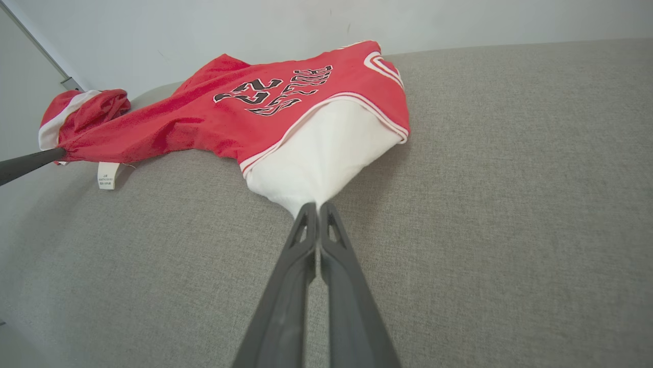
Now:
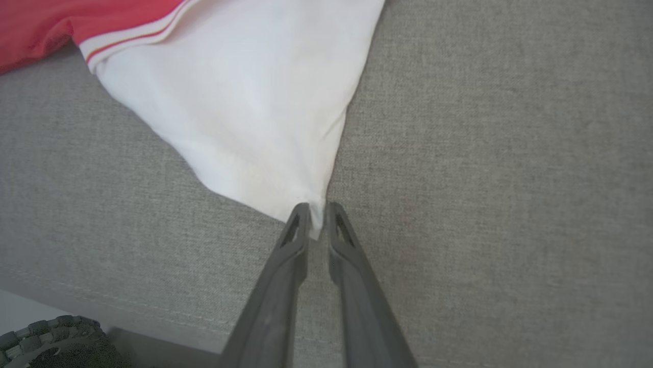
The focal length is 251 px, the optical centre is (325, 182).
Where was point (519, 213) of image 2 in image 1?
out of view
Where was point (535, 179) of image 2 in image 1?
out of view
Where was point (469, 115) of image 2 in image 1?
[524, 355]
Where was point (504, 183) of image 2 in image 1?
out of view
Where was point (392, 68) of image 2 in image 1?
[454, 297]
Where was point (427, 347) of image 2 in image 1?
out of view
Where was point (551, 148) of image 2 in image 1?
out of view
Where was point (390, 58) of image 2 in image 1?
[452, 286]
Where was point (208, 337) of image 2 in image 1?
out of view
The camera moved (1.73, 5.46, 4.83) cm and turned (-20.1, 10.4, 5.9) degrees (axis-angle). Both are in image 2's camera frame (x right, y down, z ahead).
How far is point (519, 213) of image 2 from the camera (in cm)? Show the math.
Same point in image 1: out of view, so can't triangulate
Estimated depth ≈ 9.7 cm
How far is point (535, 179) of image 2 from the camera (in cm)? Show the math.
Same point in image 1: out of view, so can't triangulate
Estimated depth ≈ 9.7 cm
